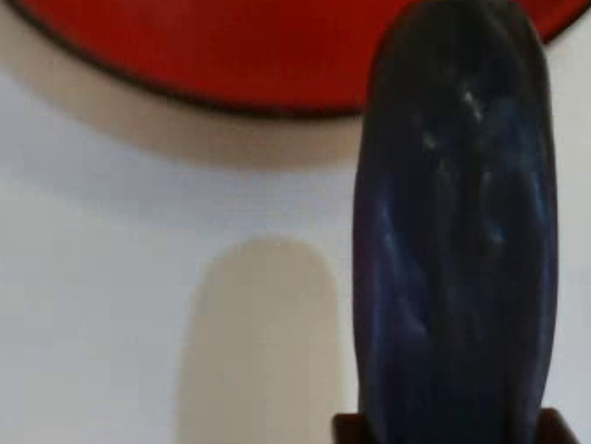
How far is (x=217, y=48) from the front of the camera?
1.188 feet

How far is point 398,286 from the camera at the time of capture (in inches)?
6.60

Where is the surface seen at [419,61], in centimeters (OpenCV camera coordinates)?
(1.9, -2.5, 17.0)

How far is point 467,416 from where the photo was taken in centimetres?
16.5

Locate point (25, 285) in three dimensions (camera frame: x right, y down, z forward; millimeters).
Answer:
(-85, 20, 334)

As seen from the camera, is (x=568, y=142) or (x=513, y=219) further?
(x=568, y=142)

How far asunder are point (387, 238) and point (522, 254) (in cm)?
2.0

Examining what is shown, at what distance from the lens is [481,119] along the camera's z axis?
0.164m

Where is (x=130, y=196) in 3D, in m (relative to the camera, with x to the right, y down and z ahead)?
(-0.053, -0.008, 0.347)

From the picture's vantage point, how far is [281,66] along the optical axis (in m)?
0.362

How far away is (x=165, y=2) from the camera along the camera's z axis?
1.205 ft

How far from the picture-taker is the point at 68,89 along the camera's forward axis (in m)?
0.360

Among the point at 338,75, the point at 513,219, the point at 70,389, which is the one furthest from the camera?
the point at 338,75

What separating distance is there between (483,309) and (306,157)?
0.640ft

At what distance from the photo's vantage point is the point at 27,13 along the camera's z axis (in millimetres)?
329

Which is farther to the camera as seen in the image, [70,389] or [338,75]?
[338,75]

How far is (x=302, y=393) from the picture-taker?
32.5cm

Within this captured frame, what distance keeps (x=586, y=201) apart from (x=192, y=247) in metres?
0.128

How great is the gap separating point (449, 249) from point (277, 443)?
170 mm

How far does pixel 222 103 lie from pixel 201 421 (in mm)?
96

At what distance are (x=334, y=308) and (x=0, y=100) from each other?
0.429 feet

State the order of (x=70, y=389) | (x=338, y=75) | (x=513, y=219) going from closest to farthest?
(x=513, y=219) → (x=70, y=389) → (x=338, y=75)

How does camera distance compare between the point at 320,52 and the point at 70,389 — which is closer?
the point at 70,389
